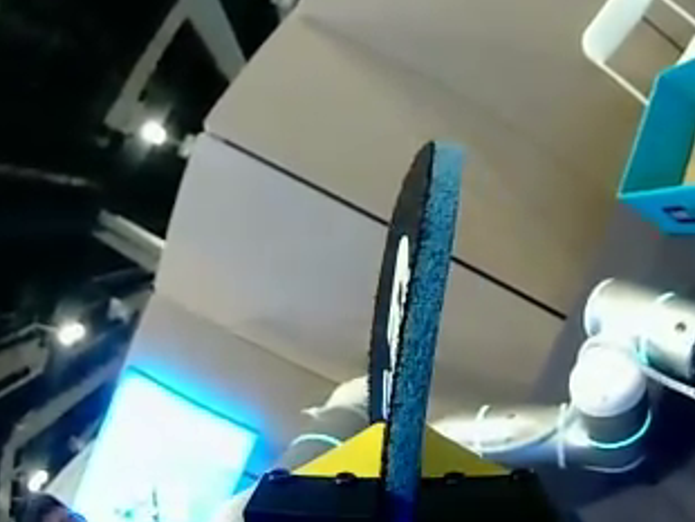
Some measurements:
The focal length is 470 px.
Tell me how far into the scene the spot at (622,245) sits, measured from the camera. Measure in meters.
Depth: 0.88 metres.

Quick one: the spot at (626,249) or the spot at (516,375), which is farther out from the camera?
The spot at (516,375) sits farther back.

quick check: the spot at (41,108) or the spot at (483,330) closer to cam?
The spot at (483,330) is closer.

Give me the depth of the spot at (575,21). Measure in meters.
Depth: 1.69 metres.

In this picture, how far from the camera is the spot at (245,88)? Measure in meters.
Estimated at 1.70 metres.

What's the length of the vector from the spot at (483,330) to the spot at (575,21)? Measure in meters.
About 1.41 metres.

